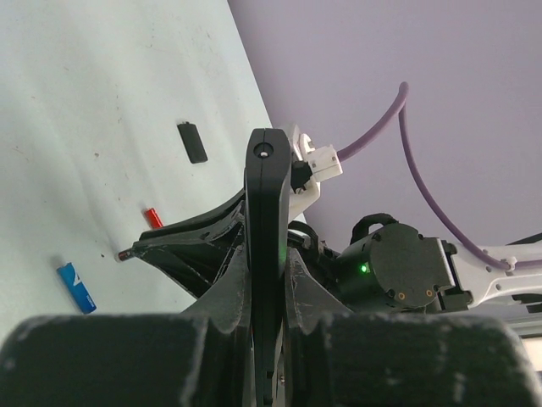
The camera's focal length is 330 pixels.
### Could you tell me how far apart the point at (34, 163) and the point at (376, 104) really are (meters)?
0.693m

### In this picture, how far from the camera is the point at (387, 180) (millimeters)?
Looks like 795mm.

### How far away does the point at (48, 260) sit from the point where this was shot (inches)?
Its depth is about 9.8in.

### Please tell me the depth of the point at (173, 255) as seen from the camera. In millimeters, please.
Looks like 276mm.

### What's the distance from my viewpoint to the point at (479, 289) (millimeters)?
Roughly 304mm.

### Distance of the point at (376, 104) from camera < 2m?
Yes.

